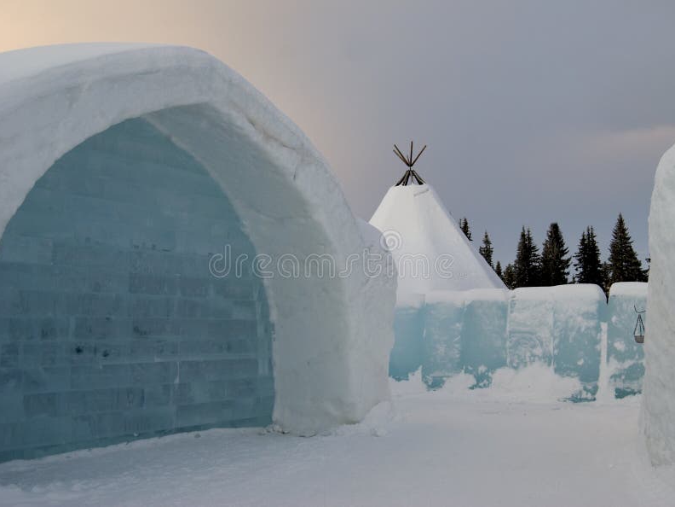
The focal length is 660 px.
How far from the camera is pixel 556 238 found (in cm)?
2867

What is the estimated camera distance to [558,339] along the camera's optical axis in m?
8.48

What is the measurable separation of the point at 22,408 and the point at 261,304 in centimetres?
221

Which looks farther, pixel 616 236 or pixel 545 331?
pixel 616 236

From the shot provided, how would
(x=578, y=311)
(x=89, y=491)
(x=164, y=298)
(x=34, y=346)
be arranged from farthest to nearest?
(x=578, y=311)
(x=164, y=298)
(x=34, y=346)
(x=89, y=491)

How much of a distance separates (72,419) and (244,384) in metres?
1.57

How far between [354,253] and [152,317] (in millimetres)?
1785

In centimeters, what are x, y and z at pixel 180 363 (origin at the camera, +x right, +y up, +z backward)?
(-128, -89, -538)

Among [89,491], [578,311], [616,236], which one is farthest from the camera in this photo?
[616,236]

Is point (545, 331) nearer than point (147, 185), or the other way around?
point (147, 185)

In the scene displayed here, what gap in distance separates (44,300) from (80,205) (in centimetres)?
73

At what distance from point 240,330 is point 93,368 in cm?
141

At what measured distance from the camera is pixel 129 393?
5.02 m

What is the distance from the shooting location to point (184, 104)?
4328 millimetres

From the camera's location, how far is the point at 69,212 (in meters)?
4.70

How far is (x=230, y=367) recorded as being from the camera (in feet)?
18.9

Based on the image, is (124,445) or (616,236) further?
(616,236)

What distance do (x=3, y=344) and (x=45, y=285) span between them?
47cm

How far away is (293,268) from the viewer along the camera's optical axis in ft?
19.0

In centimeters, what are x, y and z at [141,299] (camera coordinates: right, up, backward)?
(-153, -36, -514)

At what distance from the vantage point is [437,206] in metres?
14.5

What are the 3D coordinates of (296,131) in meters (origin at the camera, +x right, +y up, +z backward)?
(-0.33, 0.96, -5.23)

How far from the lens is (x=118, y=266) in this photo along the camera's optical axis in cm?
501
